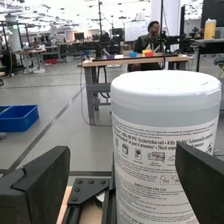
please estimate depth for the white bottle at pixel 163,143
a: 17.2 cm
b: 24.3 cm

a

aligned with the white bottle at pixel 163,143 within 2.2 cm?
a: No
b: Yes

a

